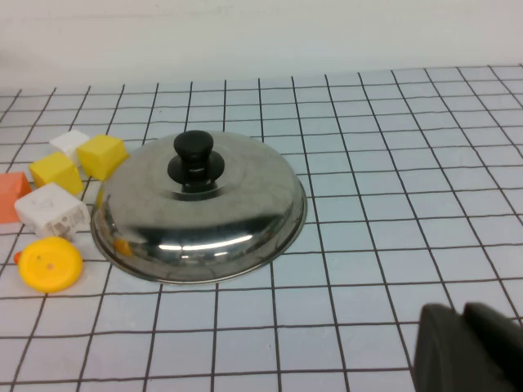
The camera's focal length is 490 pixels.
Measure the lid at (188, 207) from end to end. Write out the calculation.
Actual size: about 20.8 cm
Endpoints: (94, 207), (306, 207)
Apparent size = 306 - 94 = 212 px
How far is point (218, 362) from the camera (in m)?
0.378
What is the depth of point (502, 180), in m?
0.545
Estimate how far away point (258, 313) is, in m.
0.411
